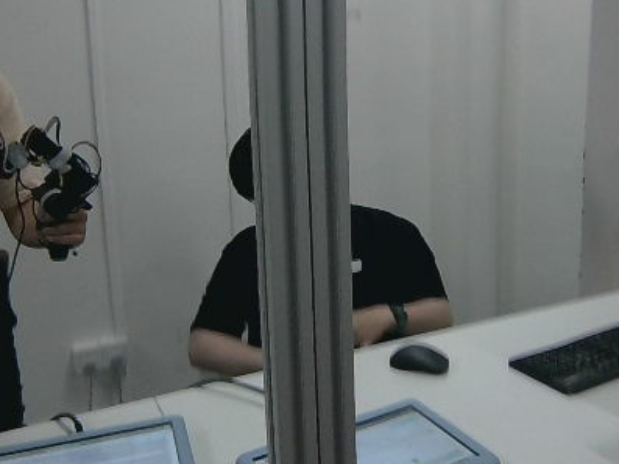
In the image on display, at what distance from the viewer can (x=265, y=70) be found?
1.532 feet

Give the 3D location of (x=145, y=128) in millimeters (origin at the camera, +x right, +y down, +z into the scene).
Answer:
(-525, -334, 2343)

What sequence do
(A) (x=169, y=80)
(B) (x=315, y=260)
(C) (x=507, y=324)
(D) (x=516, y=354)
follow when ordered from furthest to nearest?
(A) (x=169, y=80)
(C) (x=507, y=324)
(D) (x=516, y=354)
(B) (x=315, y=260)

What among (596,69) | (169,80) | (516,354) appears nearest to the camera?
(516,354)

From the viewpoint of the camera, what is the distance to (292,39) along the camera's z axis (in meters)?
0.462

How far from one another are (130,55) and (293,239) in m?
1.935

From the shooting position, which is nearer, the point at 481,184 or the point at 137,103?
the point at 137,103

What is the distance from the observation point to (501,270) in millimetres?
2674

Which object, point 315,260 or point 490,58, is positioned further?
point 490,58

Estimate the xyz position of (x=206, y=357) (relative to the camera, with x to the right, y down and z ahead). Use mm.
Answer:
(-214, 262, 1545)

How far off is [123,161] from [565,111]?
1.427 meters

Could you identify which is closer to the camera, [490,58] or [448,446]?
[448,446]

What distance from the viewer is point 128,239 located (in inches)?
94.96

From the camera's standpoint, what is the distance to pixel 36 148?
106.1 centimetres

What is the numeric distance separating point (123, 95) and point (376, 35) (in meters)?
0.941

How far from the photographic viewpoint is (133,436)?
3.565 ft

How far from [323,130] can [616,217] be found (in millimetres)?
2132

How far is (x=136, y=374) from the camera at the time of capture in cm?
253.2

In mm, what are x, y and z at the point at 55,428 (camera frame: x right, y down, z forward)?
(-386, 299, 1142)

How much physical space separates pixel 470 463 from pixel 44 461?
58.2 cm

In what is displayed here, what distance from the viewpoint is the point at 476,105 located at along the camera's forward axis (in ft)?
8.196

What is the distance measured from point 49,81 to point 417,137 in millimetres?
1341

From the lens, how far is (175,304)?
2525 mm
